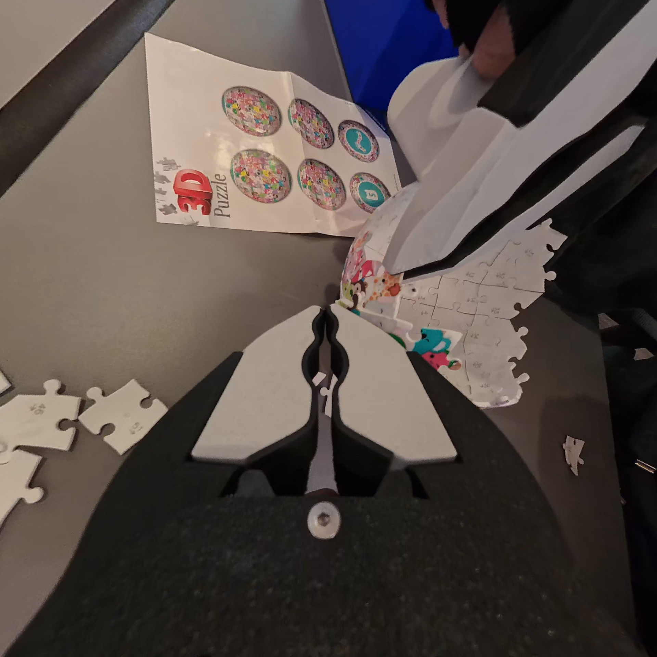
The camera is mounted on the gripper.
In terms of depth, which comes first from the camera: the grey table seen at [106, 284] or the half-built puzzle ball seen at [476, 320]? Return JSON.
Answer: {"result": "grey table"}
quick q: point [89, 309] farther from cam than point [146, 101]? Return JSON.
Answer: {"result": false}
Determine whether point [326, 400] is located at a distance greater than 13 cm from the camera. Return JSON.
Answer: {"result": true}
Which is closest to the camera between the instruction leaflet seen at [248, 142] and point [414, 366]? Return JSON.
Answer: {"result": "point [414, 366]"}
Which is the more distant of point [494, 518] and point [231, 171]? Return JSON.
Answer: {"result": "point [231, 171]"}
